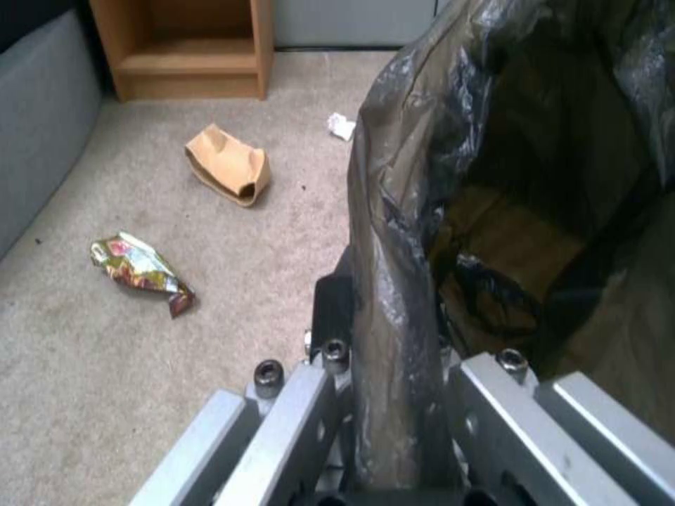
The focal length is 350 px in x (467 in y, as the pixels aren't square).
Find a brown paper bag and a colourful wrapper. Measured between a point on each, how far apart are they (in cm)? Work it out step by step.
Brown paper bag: at (227, 165), depth ~ 69.0 cm
Colourful wrapper: at (141, 271), depth ~ 53.6 cm
Gap across the image ~ 17.6 cm
Depth gap = 69.0 - 53.6 = 15.4 cm
Straight-line distance = sqrt(gap across the image**2 + depth gap**2) = sqrt(17.6**2 + 15.4**2) = 23.4 cm
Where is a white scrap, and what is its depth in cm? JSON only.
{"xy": [342, 126], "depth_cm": 83.3}
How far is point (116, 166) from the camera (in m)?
0.737
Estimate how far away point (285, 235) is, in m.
0.621
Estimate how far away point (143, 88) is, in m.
0.931
